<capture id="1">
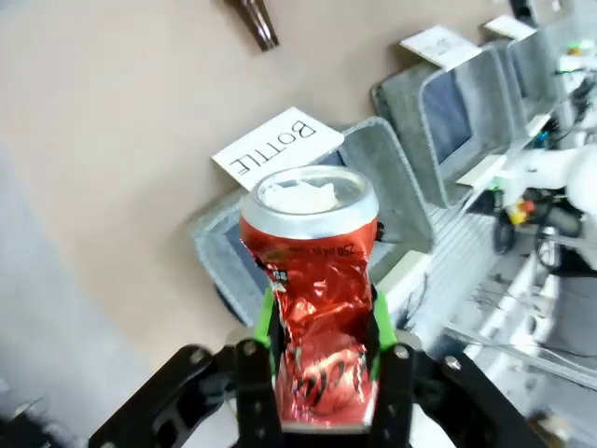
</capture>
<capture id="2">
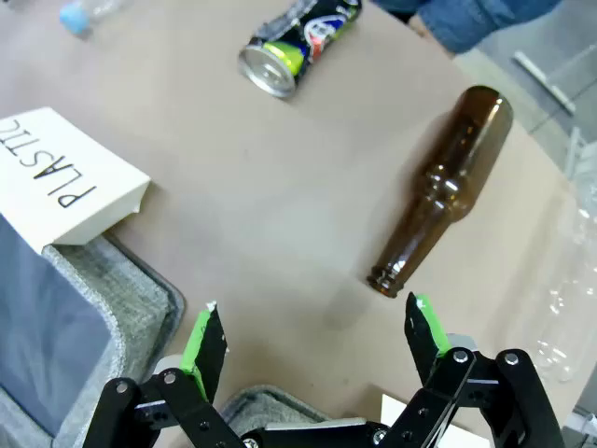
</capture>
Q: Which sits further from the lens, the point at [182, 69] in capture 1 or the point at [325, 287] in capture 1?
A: the point at [182, 69] in capture 1
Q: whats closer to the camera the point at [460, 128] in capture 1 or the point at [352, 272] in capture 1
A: the point at [352, 272] in capture 1
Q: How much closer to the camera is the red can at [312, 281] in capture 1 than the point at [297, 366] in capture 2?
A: 117 mm
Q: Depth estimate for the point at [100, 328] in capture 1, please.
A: roughly 368 mm
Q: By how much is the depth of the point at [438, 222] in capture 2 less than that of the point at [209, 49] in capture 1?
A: 138 mm
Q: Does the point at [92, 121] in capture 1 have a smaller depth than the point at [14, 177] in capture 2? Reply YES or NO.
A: NO
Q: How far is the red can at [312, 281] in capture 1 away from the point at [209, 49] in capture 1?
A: roughly 365 mm
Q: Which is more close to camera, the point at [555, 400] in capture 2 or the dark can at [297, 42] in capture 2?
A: the dark can at [297, 42] in capture 2
